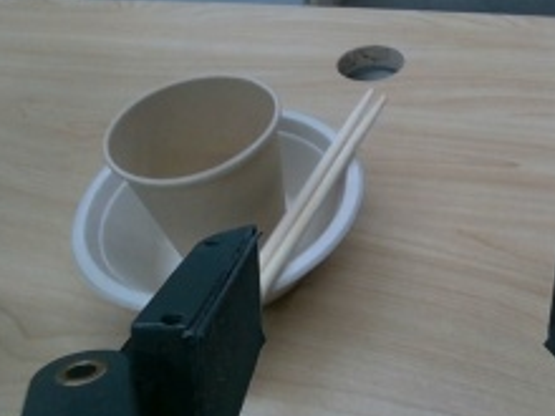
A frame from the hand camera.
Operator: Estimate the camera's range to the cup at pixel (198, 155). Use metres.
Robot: 0.282
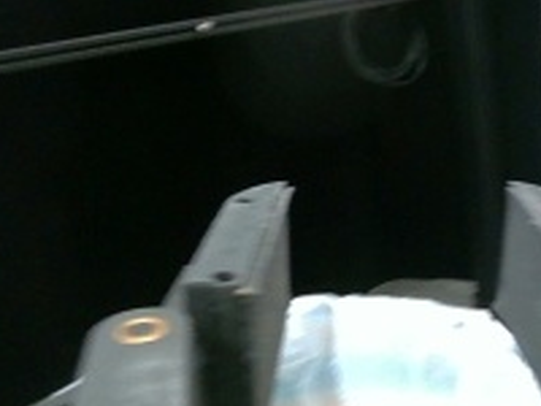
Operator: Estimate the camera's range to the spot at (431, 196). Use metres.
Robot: 1.734
